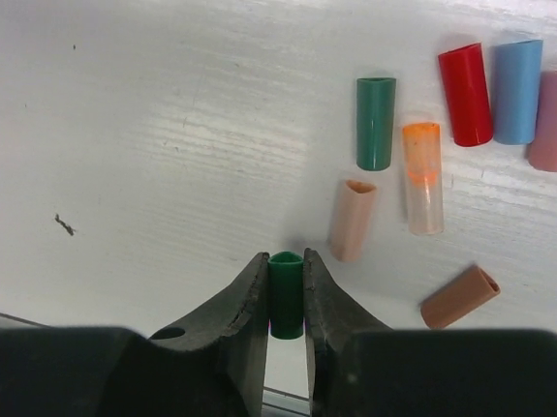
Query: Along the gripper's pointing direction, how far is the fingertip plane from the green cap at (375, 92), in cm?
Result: Estimated 2.7cm.
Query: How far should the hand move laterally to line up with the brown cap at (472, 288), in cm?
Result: Roughly 7.2cm to the right for the brown cap at (472, 288).
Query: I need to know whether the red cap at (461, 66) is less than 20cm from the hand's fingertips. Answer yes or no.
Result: Yes.
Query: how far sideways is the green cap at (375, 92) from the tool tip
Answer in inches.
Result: Approximately 1.2in to the right.
